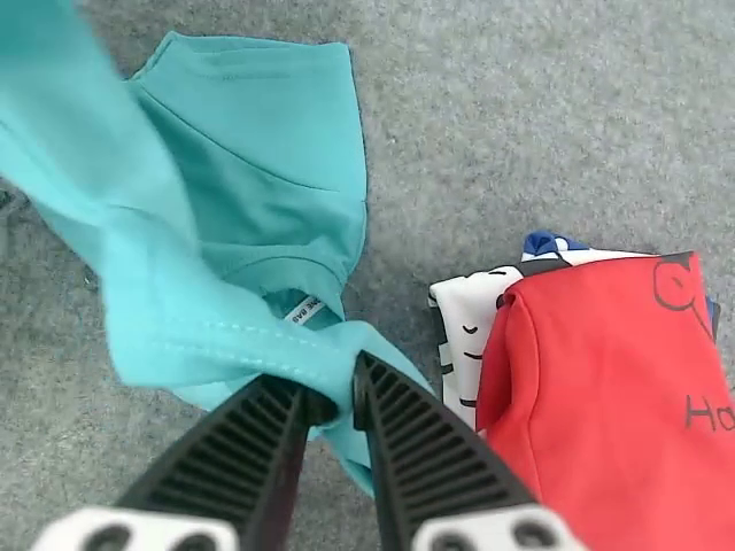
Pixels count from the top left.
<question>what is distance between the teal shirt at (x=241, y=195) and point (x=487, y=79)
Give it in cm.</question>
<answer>18.7</answer>
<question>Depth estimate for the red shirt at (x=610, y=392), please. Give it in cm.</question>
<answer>24.8</answer>
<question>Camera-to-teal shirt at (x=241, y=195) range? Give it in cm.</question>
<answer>27.7</answer>
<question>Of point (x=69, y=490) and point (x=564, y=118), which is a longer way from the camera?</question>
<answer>point (x=564, y=118)</answer>
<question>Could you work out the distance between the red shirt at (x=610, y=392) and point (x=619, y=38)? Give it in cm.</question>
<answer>27.7</answer>
